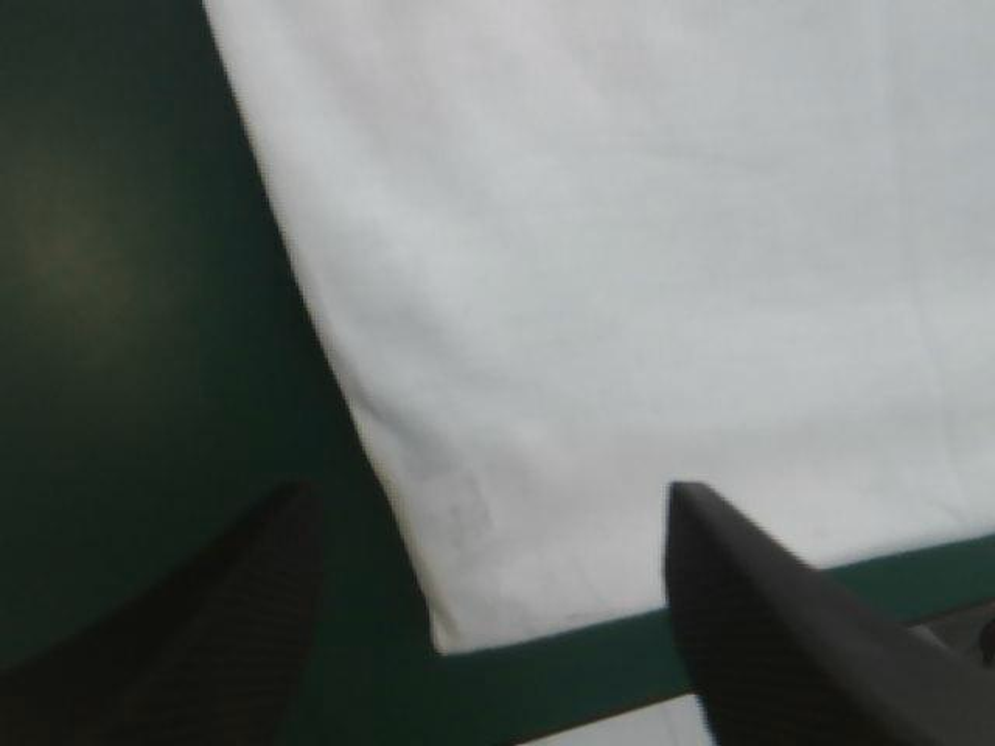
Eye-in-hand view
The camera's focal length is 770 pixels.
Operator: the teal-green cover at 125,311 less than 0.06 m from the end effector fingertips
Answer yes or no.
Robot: No
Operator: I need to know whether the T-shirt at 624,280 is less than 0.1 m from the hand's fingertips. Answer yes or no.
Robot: Yes
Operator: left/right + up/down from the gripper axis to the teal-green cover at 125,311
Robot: Left: 0.073 m / up: 0.022 m
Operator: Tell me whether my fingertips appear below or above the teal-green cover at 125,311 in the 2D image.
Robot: Below
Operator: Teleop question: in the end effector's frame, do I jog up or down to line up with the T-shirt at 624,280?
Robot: Up
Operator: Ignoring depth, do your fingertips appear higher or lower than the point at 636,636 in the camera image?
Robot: Higher
